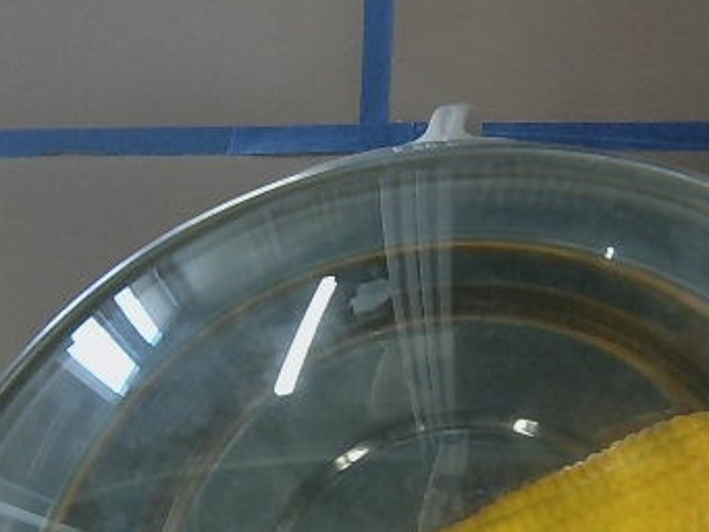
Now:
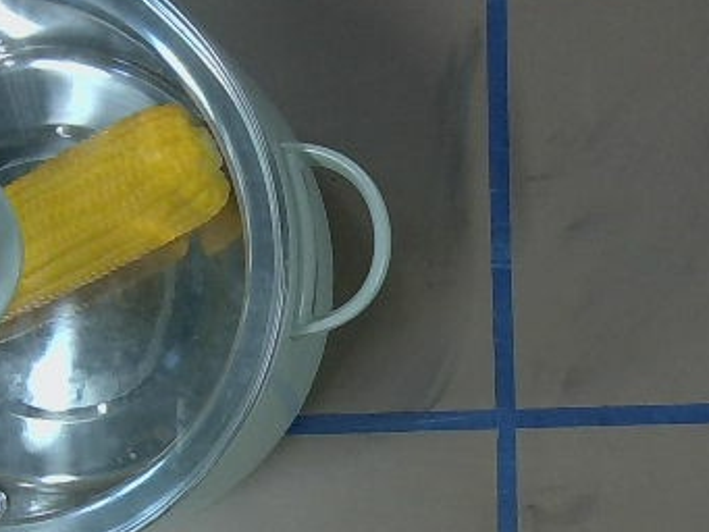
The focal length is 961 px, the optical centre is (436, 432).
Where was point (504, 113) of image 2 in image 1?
out of view
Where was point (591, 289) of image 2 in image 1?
out of view
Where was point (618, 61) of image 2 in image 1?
out of view
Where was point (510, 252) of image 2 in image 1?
out of view
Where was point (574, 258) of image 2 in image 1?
out of view
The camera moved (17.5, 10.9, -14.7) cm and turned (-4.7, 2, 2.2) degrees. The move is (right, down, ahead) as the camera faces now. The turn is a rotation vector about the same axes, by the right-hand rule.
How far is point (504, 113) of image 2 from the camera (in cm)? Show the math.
Match in image 1: out of view, so can't triangulate
Depth ≈ 47.5 cm
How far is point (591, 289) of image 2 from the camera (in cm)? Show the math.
Match in image 1: out of view, so can't triangulate
Depth ≈ 48.2 cm
